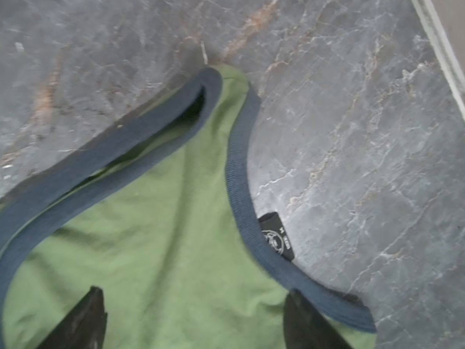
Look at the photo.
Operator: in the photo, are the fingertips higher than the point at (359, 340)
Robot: Yes
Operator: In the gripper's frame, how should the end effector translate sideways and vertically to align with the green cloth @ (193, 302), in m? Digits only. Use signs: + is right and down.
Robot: -0.001, 0.108
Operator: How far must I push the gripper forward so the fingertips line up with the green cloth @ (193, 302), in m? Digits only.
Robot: 0.075
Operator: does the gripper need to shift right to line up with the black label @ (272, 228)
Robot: Yes
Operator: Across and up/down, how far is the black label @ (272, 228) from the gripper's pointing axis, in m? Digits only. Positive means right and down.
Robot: 0.062, 0.057
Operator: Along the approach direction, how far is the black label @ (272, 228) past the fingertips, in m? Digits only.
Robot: 0.098
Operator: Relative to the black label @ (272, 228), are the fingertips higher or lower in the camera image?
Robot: Lower
